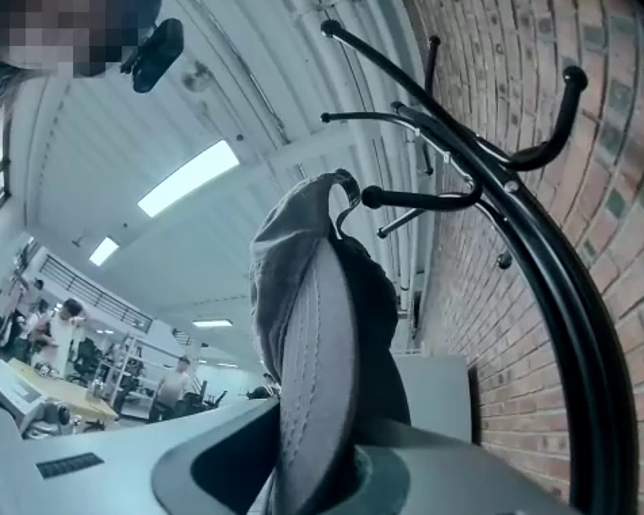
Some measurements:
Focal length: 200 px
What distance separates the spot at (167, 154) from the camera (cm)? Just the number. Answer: 159
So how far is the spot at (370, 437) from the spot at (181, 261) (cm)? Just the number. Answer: 344
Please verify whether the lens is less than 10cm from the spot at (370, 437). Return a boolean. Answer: True
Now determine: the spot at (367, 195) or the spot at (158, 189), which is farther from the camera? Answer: spot at (158, 189)
